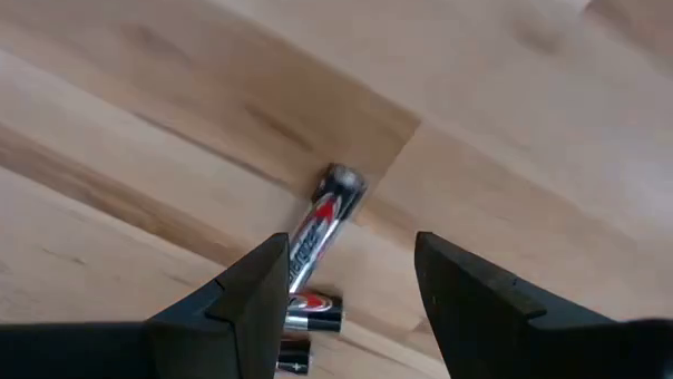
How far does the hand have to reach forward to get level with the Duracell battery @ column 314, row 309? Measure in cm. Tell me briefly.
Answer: The Duracell battery @ column 314, row 309: 1.7 cm.
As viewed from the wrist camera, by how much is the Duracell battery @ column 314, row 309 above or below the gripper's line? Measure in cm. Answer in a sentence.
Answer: Moving 3.8 cm down aligns it.
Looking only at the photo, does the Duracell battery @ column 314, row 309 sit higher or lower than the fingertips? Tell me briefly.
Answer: In the photo, the Duracell battery @ column 314, row 309 appears lower than the fingertips.
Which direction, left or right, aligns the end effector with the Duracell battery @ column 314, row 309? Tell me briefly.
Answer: Confirmed: left.
